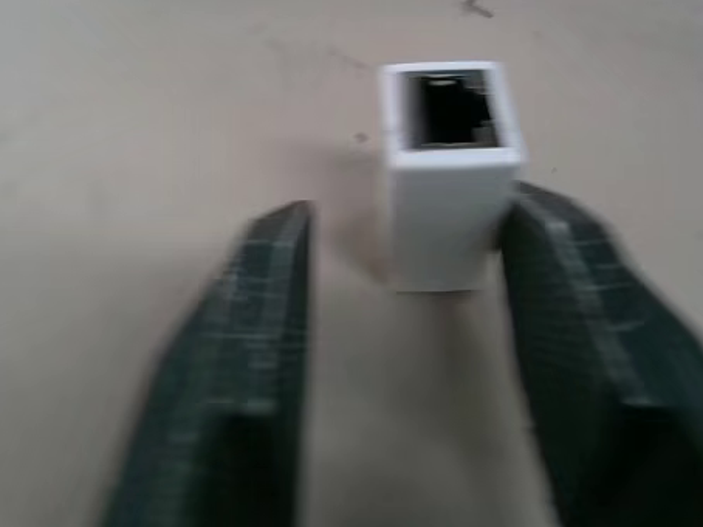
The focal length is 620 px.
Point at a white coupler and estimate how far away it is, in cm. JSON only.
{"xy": [451, 172], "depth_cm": 8.0}
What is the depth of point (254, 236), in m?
0.09
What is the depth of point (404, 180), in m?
0.08
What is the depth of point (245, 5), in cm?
14.6
